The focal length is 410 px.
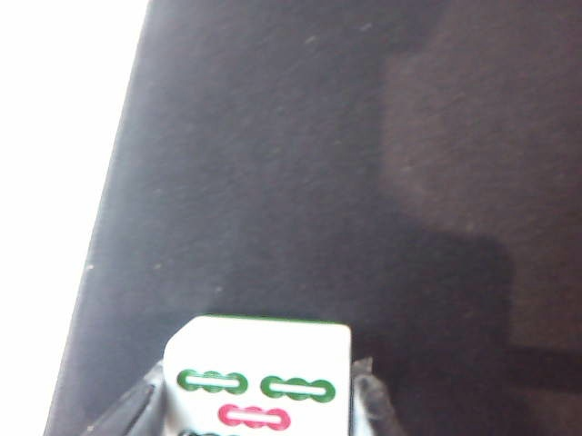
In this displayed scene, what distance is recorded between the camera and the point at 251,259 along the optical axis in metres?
0.12

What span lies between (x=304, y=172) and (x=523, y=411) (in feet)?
0.28

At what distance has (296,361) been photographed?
3.59 inches

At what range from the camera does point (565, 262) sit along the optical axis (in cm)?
10.3

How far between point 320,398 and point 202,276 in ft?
0.16

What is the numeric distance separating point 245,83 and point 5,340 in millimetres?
115

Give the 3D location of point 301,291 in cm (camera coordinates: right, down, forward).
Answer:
(0.1, 2.0, 11.5)

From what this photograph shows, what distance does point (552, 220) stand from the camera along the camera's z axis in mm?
102

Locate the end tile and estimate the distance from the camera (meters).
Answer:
[260,381], 0.092 meters

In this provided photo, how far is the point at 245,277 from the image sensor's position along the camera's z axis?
4.60 inches

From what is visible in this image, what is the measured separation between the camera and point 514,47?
100 millimetres

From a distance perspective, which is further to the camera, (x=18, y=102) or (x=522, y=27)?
(x=18, y=102)

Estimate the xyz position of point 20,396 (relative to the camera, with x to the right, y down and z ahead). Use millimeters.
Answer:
(-92, 59, 136)

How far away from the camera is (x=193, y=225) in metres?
0.12

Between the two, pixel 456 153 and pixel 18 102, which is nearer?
pixel 456 153

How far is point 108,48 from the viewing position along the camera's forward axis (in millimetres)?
118

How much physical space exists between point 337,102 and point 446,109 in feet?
0.09
